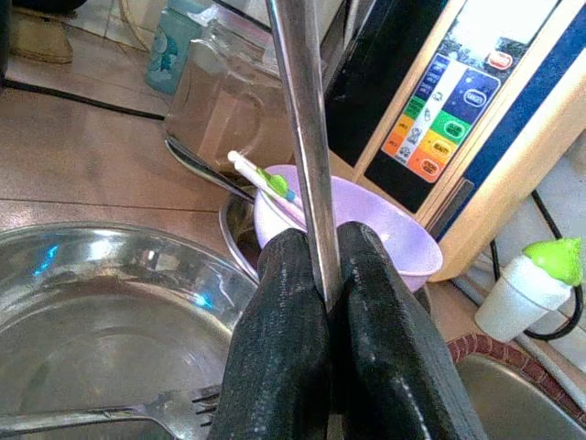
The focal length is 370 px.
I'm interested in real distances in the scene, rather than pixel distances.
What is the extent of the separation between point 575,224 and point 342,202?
10.10 inches

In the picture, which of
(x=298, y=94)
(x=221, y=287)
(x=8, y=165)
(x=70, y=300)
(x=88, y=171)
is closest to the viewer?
(x=298, y=94)

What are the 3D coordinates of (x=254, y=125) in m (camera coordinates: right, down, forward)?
(-0.035, -0.082, 0.343)

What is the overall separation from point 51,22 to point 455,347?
0.543 metres

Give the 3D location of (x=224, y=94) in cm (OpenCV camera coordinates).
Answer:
(-6.0, -10.6, 32.8)

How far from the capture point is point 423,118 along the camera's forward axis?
335 mm

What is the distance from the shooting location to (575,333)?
37.6 cm

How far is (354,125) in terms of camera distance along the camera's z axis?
38.7 cm

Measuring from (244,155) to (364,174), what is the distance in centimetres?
12.2

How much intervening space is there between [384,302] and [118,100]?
45.4cm

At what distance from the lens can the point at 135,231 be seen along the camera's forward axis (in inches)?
7.85

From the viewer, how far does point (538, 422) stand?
0.316 meters

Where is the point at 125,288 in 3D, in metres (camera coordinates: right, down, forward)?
(-0.087, 0.039, 0.191)

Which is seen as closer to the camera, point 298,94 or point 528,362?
point 298,94

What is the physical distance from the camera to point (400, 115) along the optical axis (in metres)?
0.351

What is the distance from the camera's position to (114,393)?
0.499 ft

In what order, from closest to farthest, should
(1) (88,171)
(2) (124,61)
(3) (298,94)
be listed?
(3) (298,94), (1) (88,171), (2) (124,61)

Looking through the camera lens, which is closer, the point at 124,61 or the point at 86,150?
the point at 86,150

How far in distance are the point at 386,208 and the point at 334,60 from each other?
181mm

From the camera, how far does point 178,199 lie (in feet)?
1.018

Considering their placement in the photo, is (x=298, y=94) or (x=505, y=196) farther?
(x=505, y=196)

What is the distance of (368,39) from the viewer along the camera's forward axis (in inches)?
15.08

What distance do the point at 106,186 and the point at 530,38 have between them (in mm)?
345
